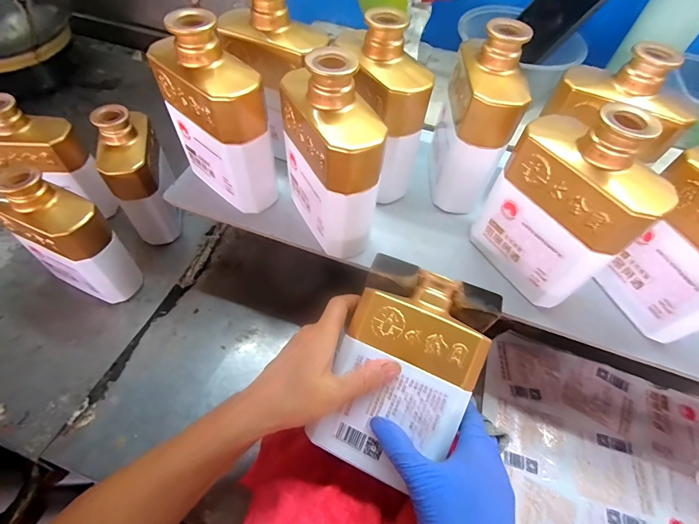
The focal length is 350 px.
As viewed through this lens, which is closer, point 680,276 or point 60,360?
point 680,276

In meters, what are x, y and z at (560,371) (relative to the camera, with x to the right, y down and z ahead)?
(0.257, 0.133, 0.425)

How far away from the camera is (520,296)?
0.340 m

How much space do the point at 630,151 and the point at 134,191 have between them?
476mm

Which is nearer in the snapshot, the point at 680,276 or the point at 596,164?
the point at 596,164

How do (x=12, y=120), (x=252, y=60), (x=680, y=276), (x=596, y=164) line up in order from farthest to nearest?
(x=12, y=120) → (x=252, y=60) → (x=680, y=276) → (x=596, y=164)

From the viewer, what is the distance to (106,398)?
1.223ft

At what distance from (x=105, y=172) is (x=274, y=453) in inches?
13.59

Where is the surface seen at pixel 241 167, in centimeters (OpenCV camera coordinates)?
(-10.0, -8.8, 32.4)

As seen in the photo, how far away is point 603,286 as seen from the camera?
34.7 centimetres

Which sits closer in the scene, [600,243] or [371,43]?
[600,243]

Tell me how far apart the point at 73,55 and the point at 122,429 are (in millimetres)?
684

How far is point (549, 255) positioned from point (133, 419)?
0.430 m

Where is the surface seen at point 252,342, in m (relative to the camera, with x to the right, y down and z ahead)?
(-0.116, 0.096, 0.414)

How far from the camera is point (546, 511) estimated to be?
34.3 centimetres

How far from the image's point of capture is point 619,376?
42.2 centimetres

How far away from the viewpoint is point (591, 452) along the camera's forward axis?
375 millimetres

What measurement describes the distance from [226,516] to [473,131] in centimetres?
41.9

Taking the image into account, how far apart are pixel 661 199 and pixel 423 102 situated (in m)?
0.190

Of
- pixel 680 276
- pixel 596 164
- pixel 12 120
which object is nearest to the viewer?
pixel 596 164

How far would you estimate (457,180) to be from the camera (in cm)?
35.9

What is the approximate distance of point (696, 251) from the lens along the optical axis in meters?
0.269

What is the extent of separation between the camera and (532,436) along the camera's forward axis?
37.9 cm
